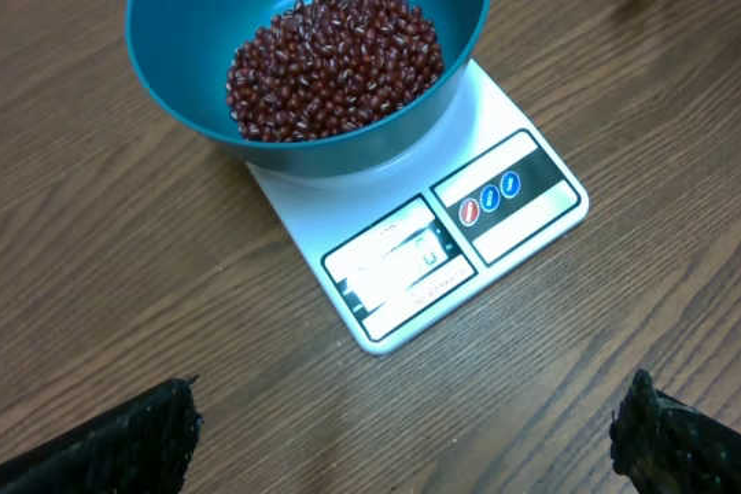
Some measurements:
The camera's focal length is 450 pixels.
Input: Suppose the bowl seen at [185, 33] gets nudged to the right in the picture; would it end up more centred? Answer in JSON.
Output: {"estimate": "yes"}
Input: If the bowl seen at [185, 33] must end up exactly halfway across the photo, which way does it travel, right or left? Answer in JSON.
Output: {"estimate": "right"}
